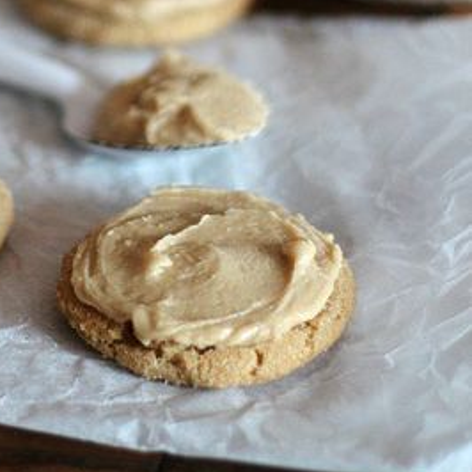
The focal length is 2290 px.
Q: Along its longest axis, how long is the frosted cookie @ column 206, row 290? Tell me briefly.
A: around 7.5cm
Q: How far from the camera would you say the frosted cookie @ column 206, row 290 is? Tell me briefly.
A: The depth is 59.1cm.
